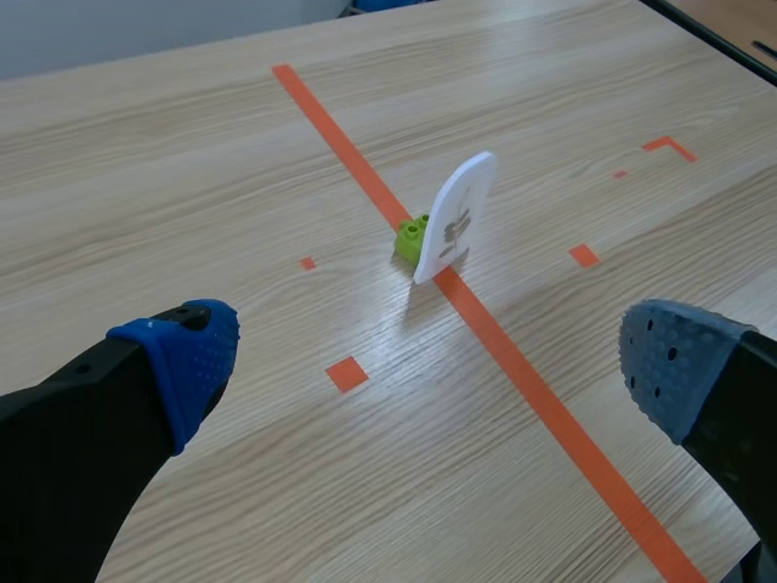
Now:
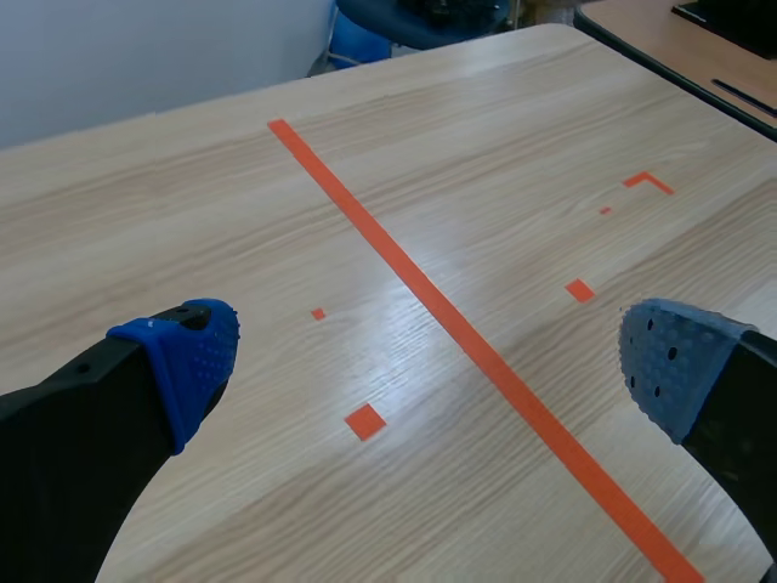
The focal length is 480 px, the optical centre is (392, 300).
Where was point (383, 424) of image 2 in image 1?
[365, 378]
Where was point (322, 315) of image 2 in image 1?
[312, 265]
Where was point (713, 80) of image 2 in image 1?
[753, 42]
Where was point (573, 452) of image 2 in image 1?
[560, 418]
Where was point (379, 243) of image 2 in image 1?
[377, 195]
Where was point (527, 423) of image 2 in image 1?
[515, 386]
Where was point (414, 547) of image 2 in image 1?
[386, 500]
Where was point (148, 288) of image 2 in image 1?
[137, 229]
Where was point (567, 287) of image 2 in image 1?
[571, 251]
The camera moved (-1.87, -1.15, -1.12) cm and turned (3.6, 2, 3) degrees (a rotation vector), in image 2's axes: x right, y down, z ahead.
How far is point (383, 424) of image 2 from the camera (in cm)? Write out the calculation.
In image 1: (365, 378)
Lens distortion: small
Without the rotation = (365, 378) rotated by (-3.6, -2, -3) degrees = (353, 411)
Parallax in x = 353 - 383 = -30 px
Pixels from centre = 353 - 392 = -39 px
Depth = (focal length * move right - pixels from centre * move ahead) / parallax = (480 * (-1.87) - (-39) * (-1.12)) / (-30) = (-897.6 - 43.68) / (-30) = -941.28 / (-30) = 31.4 cm
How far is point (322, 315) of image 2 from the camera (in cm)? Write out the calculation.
In image 1: (312, 265)
Lens distortion: small
Without the rotation = (312, 265) rotated by (-3.6, -2, -3) degrees = (294, 300)
Parallax in x = 294 - 322 = -28 px
Pixels from centre = 294 - 392 = -98 px
Depth = (focal length * move right - pixels from centre * move ahead) / parallax = (480 * (-1.87) - (-98) * (-1.12)) / (-28) = (-897.6 - 109.76) / (-28) = -1007.36 / (-28) = 36.0 cm
